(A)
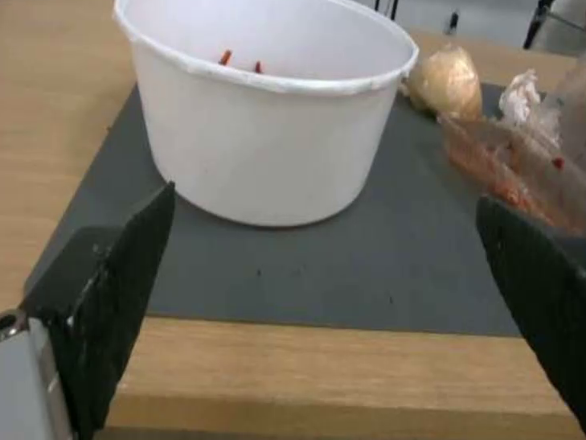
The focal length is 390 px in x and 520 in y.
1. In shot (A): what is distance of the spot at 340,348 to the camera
The spot at 340,348 sits about 8.7 inches away.
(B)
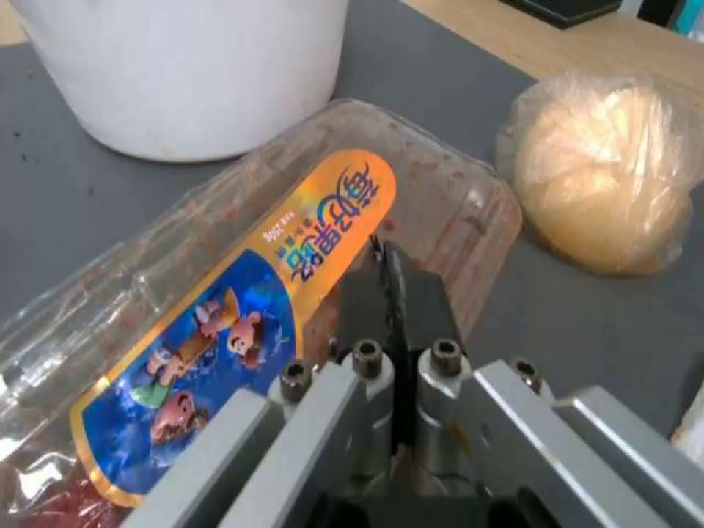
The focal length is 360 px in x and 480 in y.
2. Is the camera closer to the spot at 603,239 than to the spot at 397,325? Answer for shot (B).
No
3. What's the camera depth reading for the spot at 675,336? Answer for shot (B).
Approximately 6.2 inches.
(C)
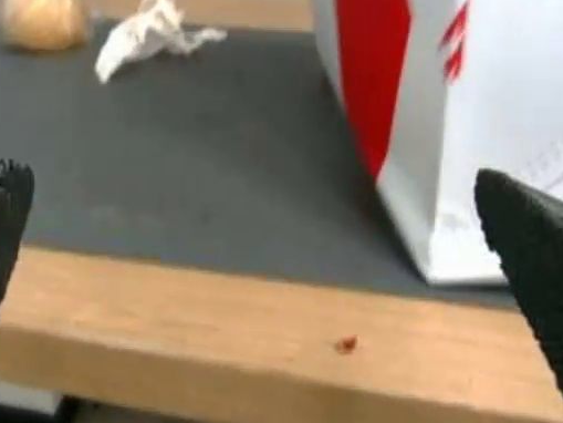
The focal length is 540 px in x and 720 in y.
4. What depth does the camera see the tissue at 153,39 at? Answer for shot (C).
Somewhere near 18.9 inches.
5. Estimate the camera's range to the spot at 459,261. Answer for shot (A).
11.3 inches from the camera.
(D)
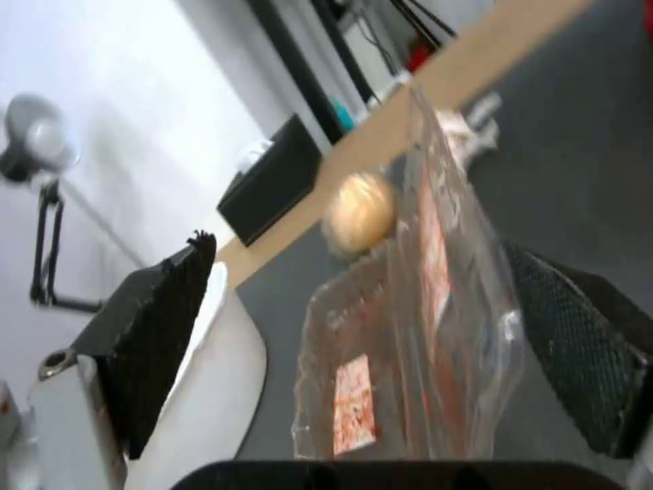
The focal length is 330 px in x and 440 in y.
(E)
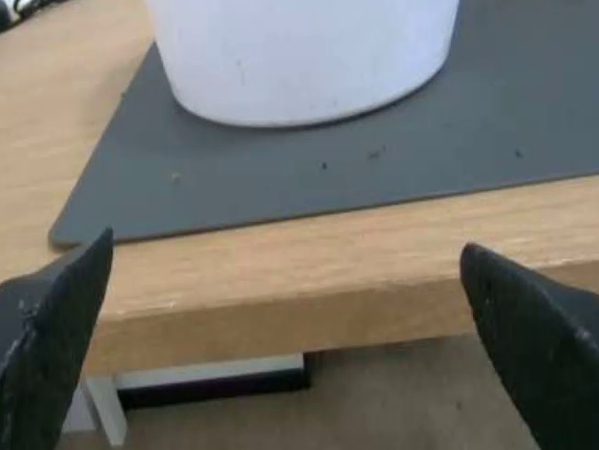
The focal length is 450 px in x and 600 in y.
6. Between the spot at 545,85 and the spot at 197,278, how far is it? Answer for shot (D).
Somewhere around 14.8 inches.
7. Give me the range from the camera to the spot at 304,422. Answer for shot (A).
Somewhere near 8.0 inches.
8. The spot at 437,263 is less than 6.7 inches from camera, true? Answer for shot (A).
No
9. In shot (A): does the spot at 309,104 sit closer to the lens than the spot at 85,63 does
Yes
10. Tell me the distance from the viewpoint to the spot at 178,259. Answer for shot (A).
Around 9.7 inches.
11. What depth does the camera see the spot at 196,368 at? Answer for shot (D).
Somewhere near 11.7 inches.
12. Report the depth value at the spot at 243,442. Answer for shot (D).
Roughly 13.1 inches from the viewpoint.
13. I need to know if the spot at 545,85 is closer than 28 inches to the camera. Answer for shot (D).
Yes
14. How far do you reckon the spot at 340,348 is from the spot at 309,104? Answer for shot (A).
They're about 4.1 inches apart.
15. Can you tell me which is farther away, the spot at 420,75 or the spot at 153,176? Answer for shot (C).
The spot at 153,176 sits farther back.
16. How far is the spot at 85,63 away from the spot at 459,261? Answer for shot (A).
Estimated: 15.9 inches.
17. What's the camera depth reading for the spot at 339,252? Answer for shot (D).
I'd say 15.6 inches.
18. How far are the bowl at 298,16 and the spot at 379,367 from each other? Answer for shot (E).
39.7 inches
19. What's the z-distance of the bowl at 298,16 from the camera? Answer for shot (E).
About 8.4 inches.
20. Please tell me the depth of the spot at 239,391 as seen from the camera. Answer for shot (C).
I'd say 7.9 inches.
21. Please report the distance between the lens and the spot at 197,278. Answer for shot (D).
Somewhere near 4.4 inches.
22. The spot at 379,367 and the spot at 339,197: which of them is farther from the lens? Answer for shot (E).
My answer is the spot at 379,367.
